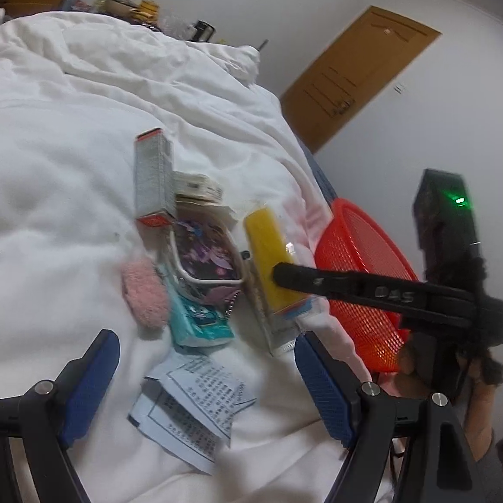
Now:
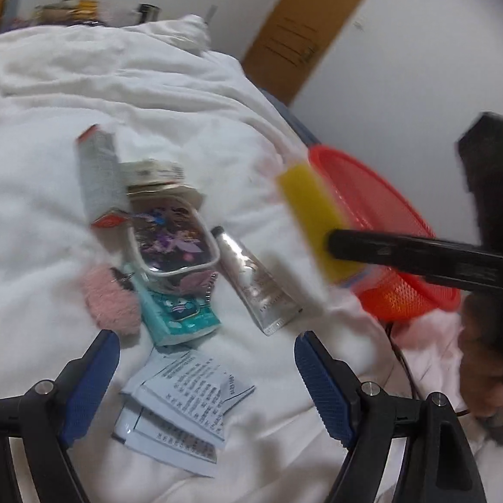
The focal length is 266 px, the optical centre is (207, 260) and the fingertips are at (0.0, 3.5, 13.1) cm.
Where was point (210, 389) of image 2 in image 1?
[226, 390]
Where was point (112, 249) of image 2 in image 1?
[149, 248]
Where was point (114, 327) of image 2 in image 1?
[147, 317]
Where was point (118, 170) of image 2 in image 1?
[171, 176]
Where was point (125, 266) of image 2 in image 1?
[159, 266]
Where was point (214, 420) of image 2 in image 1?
[225, 418]
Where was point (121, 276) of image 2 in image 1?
[159, 273]
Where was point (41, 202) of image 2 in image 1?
[100, 184]
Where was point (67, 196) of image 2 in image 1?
[122, 186]
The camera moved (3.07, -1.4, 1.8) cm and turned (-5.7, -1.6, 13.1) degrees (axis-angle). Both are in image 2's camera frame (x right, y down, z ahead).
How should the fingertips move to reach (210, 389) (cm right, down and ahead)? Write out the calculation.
Match in image 1: (226, 390)
Lens distortion: too large to triangulate
Depth ≈ 14.3 cm
Right of the camera ≈ 0.2 cm
Down from the camera ≈ 7.6 cm
From the fingertips = (right, down, depth) - fingertips = (0.2, 7.6, 14.3) - (0.0, 3.5, 13.1) = (0.2, 4.1, 1.2) cm
Would closing now pinch that exact spot? no
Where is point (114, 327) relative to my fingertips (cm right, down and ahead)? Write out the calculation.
Match in image 1: (147, 317)
Lens distortion: too large to triangulate
Depth ≈ 15.5 cm
Right of the camera ≈ -5.8 cm
Down from the camera ≈ 4.2 cm
From the fingertips = (right, down, depth) - fingertips = (-5.8, 4.2, 15.5) - (0.0, 3.5, 13.1) = (-5.8, 0.7, 2.4) cm
Would closing now pinch that exact spot? no
